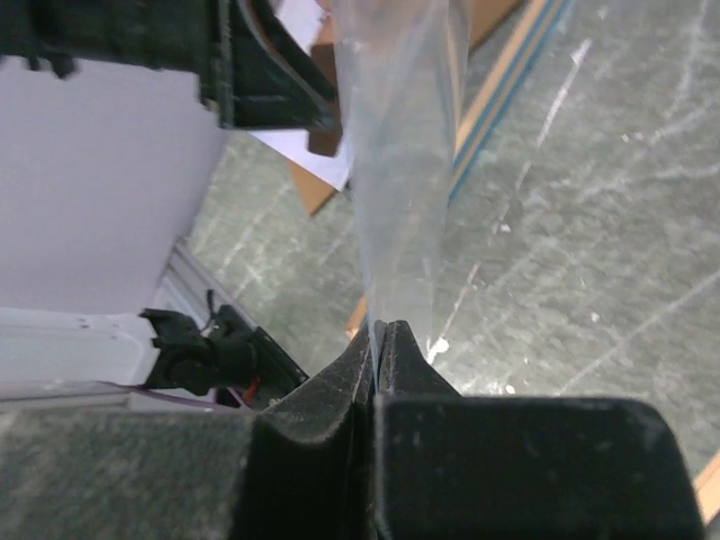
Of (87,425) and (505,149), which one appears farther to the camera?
(505,149)

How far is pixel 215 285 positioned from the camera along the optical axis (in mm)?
744

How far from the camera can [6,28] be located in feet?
1.04

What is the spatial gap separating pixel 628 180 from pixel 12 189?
2.369ft

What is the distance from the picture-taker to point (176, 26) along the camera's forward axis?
34.2cm

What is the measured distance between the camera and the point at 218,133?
0.80m

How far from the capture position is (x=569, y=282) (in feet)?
1.26

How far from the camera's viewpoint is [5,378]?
45.4 centimetres

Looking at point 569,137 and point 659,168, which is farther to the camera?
point 569,137

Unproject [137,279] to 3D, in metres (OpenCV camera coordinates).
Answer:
(-0.361, 0.015, 0.834)

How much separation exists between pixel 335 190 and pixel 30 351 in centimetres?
33.8

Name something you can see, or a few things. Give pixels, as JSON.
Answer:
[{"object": "thin clear pane", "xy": [398, 168]}]

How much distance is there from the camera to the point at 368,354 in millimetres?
109

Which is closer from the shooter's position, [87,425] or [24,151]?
[87,425]

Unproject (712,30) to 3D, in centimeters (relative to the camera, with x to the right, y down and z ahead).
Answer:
(26.2, -17.8, 33.5)

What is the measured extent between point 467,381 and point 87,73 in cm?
60.8

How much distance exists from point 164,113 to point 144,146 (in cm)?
5.7

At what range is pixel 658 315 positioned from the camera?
337 millimetres
